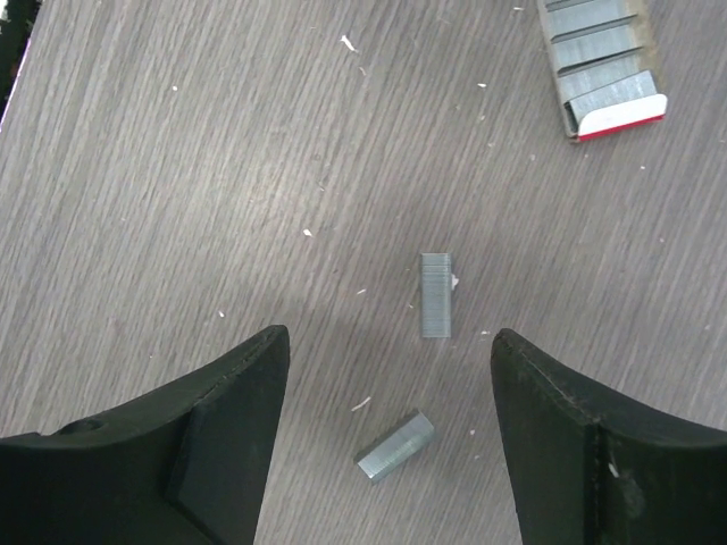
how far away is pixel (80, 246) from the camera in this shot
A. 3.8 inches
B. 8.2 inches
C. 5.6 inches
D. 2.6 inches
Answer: B
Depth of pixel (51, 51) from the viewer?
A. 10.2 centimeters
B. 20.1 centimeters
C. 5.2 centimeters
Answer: B
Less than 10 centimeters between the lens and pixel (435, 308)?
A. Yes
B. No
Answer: B
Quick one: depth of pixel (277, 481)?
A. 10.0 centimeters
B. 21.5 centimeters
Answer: B
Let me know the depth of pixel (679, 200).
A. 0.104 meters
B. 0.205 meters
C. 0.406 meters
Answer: B
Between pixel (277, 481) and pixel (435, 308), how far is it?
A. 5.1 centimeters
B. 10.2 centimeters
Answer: B
